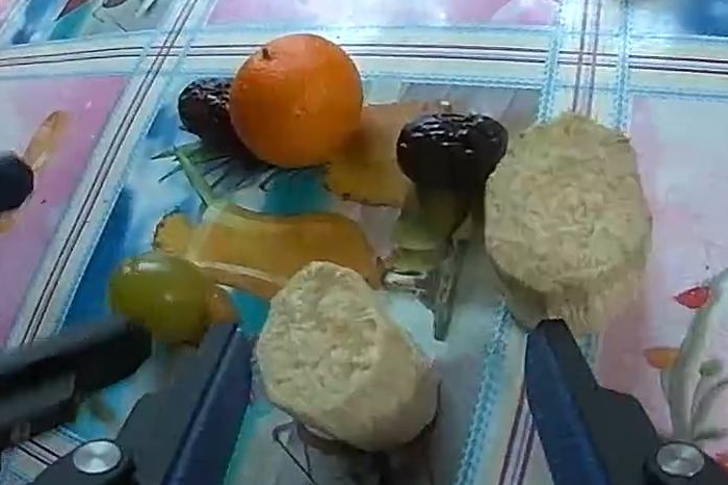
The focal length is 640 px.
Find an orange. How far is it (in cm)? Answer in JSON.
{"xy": [296, 94], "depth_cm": 15.7}
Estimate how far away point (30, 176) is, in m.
0.170
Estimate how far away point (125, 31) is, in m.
0.243
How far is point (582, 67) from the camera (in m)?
0.167
